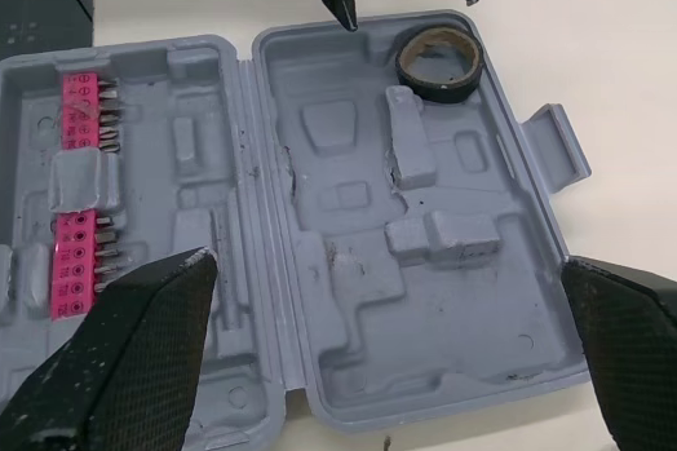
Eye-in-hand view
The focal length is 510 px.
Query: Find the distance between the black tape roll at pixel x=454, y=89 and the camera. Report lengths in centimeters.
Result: The camera is 25.2 cm from the black tape roll at pixel x=454, y=89.
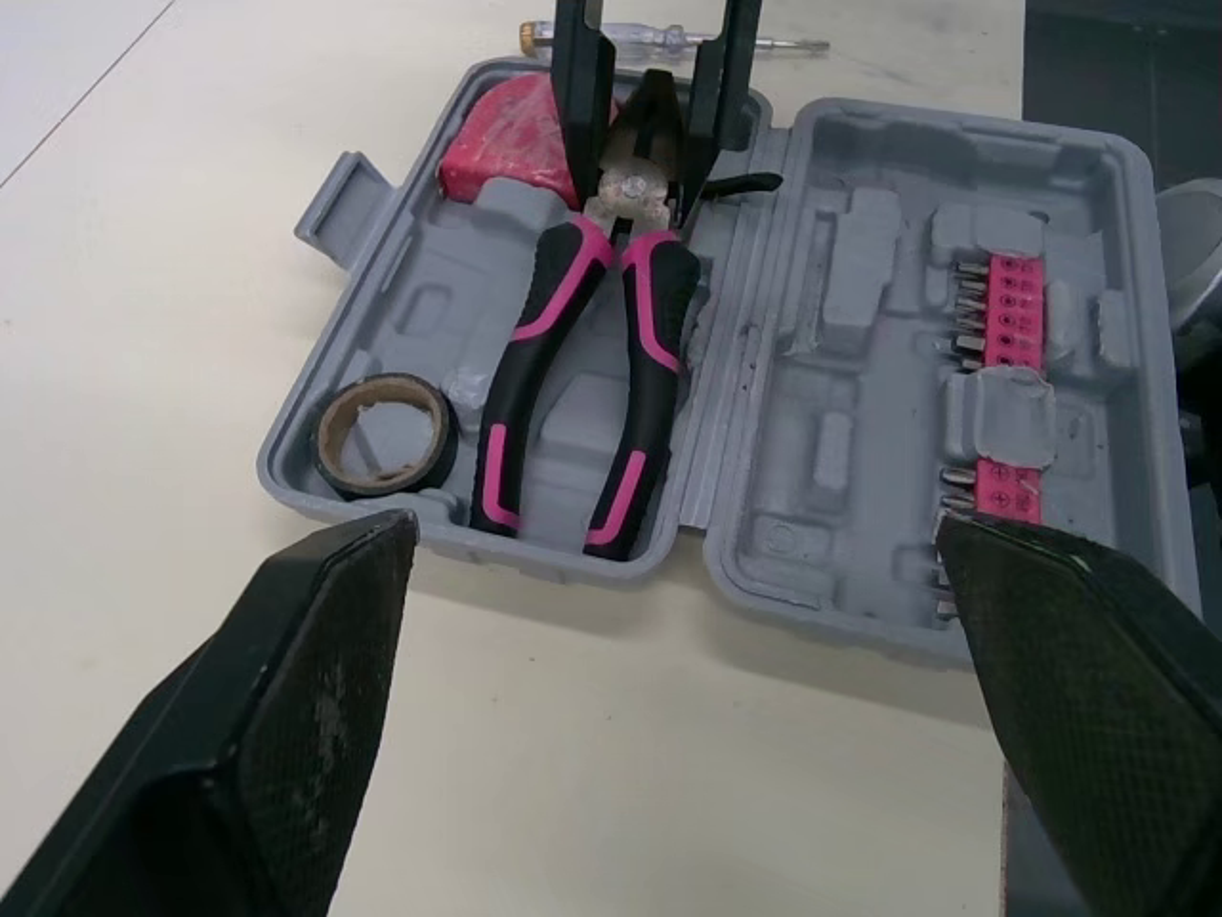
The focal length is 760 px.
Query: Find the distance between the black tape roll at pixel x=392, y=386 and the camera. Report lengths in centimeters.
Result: The camera is 22.8 cm from the black tape roll at pixel x=392, y=386.
